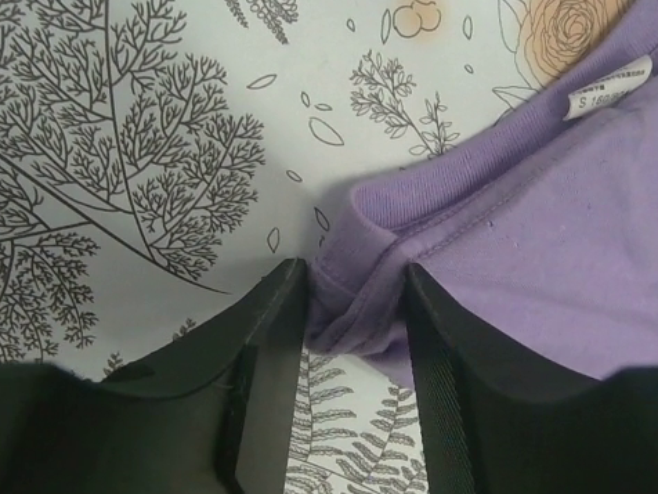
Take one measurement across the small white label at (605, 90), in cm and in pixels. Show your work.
Actual span ≈ 2.7 cm
Opposite edges: (568, 110), (651, 67)
Apparent span = sqrt((651 - 568)^2 + (110 - 67)^2) = 93 px
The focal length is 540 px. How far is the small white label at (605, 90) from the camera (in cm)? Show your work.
Distance = focal length * actual span / apparent span = 540 * 2.7 / 93 = 15.7 cm
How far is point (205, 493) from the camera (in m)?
0.065
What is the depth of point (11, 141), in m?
0.120
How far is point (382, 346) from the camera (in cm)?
15.6
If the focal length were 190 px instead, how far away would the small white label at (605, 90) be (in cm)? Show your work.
Distance = focal length * actual span / apparent span = 190 * 2.7 / 93 = 5.5 cm
